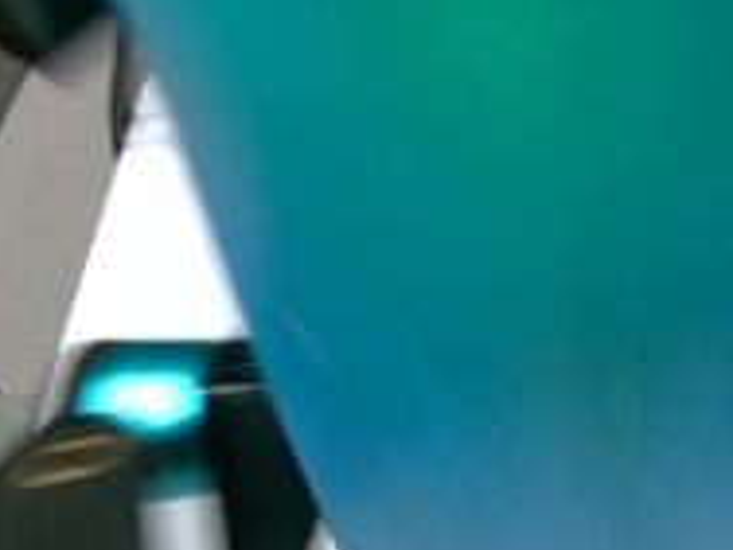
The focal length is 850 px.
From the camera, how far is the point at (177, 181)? 31.3 cm
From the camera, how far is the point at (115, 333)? 27.9 cm
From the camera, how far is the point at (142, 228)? 30.3 cm
